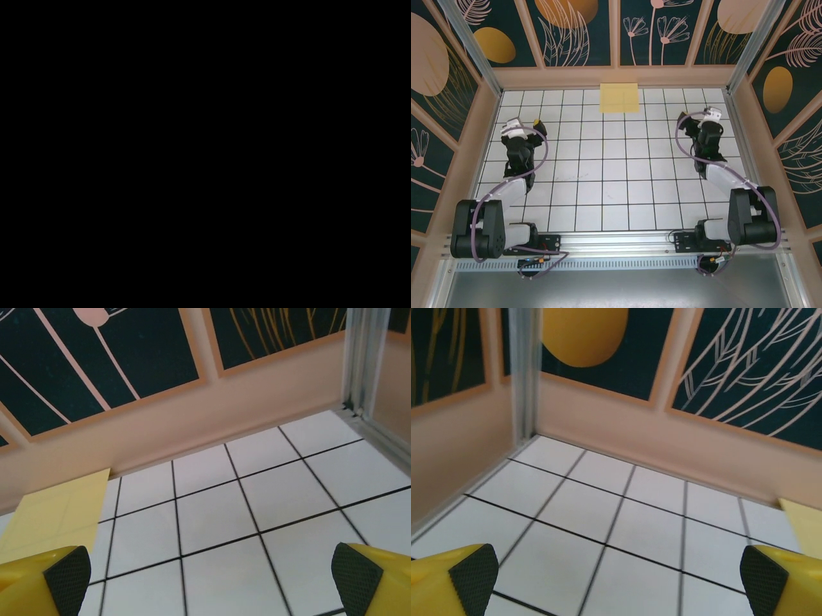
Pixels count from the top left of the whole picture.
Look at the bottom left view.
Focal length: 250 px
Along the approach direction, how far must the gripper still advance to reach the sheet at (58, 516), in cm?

Around 28.1 cm forward.

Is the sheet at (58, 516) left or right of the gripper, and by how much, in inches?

Should be 10.2 in to the left.

